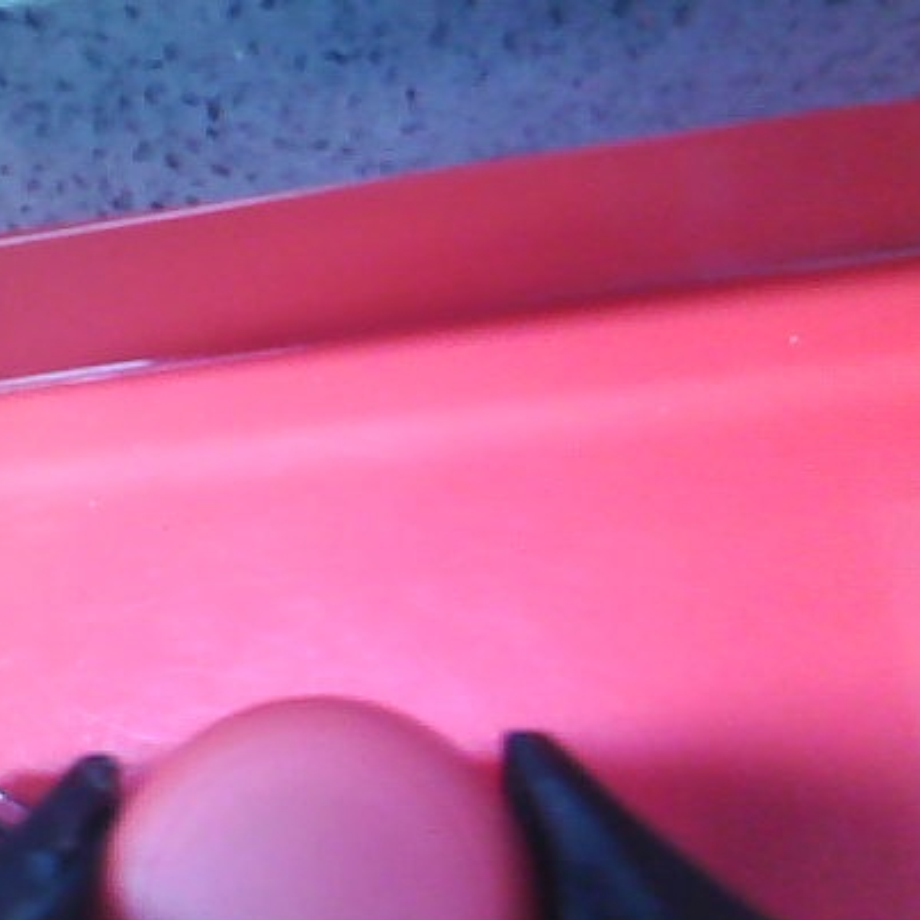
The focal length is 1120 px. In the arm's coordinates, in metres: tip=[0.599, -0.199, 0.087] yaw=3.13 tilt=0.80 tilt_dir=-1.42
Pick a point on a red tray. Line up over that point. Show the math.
Red tray: at (630, 447)
Where the gripper would land: (328, 832)
Offset right in the image ≈ 0.042 m
Offset up in the image ≈ 0.068 m
Image right, in the arm's axes = (cos(yaw), sin(yaw)) = (cos(3.13), sin(3.13)) = (-1.000, 0.012)
Image up, in the arm's axes = (-sin(yaw), cos(yaw)) = (-0.012, -1.000)
Move = offset right × image right + offset up × image up = 0.042 × (-1.000, 0.012) + 0.068 × (-0.012, -1.000) = (-0.043, -0.067) m
New position = tip + move = (0.599, -0.199) + (-0.043, -0.067) = (0.556, -0.266) m
Distance to move = √((-0.043)² + (-0.067)²) = 0.080 m
Lined up before moving (within 0.02 m)? 0.080 ≥ 0.02, so no
